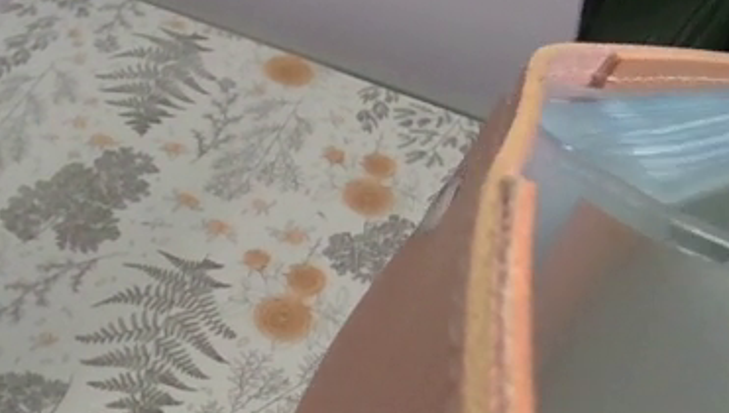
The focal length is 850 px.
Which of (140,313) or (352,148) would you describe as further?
(352,148)

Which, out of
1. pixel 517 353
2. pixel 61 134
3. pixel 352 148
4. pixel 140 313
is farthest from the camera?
pixel 352 148

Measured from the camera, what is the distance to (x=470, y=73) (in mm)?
857

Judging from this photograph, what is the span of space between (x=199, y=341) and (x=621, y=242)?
51.1cm

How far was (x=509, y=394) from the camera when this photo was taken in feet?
0.197

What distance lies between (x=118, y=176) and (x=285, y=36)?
0.996 feet

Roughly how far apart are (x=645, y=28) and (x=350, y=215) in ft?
1.727

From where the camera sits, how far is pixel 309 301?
0.604 metres

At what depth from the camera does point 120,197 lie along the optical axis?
0.646m

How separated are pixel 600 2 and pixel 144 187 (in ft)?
1.758

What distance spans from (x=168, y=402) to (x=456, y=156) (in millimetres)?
349

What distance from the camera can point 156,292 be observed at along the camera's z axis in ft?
1.925

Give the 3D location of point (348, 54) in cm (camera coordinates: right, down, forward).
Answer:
(-1.8, -15.3, 89.0)

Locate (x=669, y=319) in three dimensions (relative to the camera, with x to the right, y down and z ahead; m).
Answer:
(0.028, 0.011, 0.079)

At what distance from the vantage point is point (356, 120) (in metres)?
0.763

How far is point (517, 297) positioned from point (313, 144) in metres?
0.669

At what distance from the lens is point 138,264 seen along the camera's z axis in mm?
602

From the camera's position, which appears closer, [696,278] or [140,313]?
[696,278]

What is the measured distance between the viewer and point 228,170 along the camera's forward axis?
0.689 meters

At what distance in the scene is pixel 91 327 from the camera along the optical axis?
0.554 meters

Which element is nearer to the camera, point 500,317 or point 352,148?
point 500,317

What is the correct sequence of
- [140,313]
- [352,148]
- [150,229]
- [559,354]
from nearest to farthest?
[559,354]
[140,313]
[150,229]
[352,148]

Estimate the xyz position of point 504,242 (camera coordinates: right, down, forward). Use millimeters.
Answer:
(11, 3, 68)
